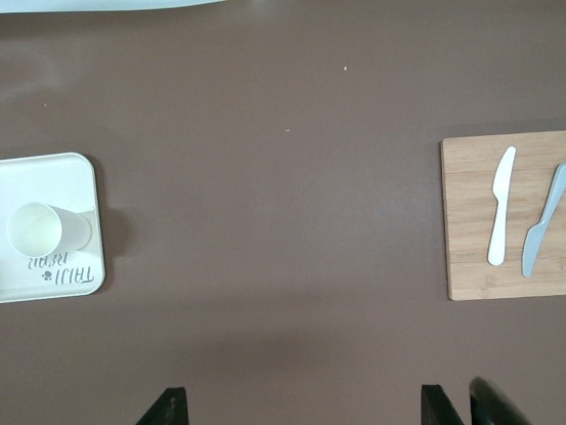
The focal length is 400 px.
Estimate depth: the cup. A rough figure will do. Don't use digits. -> five hundred fifty-five millimetres
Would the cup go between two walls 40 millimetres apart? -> nope
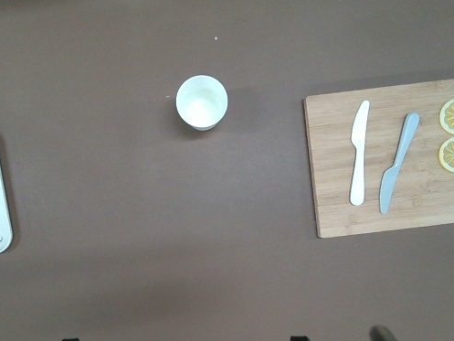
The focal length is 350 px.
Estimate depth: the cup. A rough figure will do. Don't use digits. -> five hundred eighty-four millimetres
